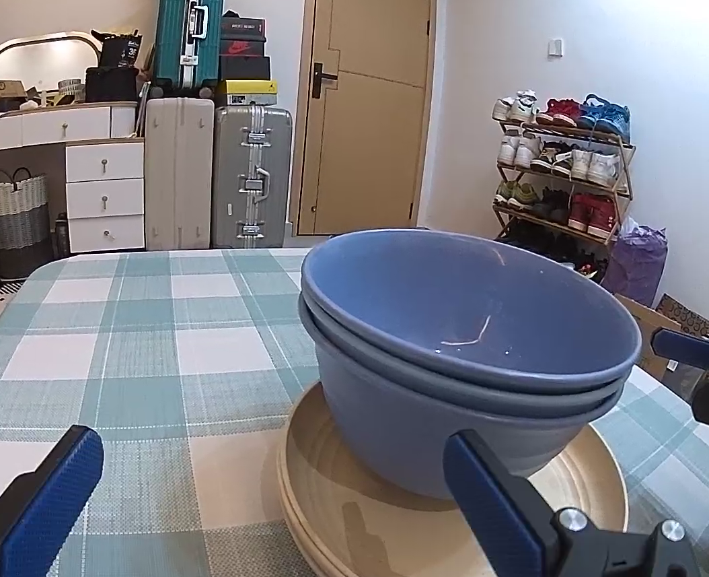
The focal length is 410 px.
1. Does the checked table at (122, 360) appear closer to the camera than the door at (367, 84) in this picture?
yes
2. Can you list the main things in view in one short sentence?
I can see stacked bowls on plates, a checked tablecloth, suitcases, a white chest of drawers, a door and a shoe rack.
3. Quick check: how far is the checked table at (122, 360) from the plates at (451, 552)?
about 27.4 centimeters
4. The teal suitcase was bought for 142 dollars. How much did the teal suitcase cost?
142 dollars
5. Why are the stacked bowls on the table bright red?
They're blue, not red.
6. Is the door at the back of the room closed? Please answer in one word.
Yes
